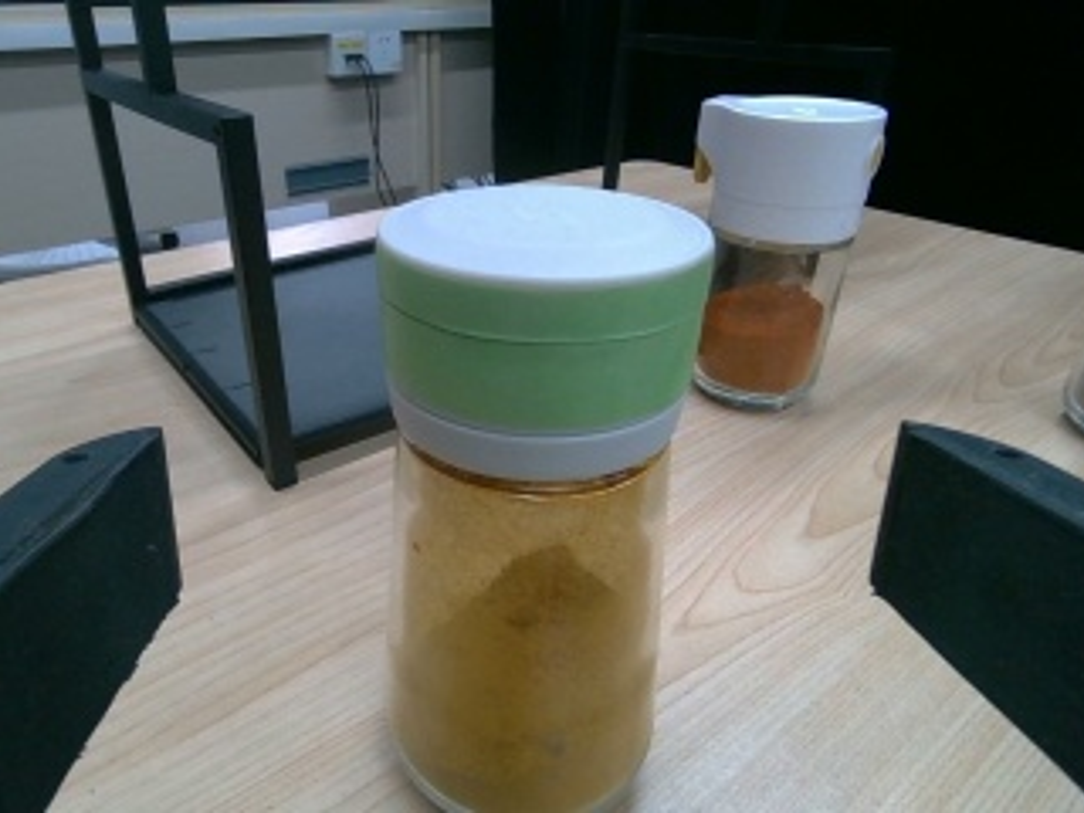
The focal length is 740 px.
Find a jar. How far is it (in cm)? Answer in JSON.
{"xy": [540, 279], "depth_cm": 11.5}
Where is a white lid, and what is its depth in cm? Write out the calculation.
Pixel: (790, 147)
Endpoints: (696, 169), (872, 169)
Apparent size = 872 - 696 = 176 px
True size ≈ 7.5 cm
Distance from the camera = focal length × true size / apparent size = 740 × 7.5 / 176 = 31.5 cm
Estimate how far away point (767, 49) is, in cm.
48.9
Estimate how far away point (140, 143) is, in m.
1.590
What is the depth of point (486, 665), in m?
0.157
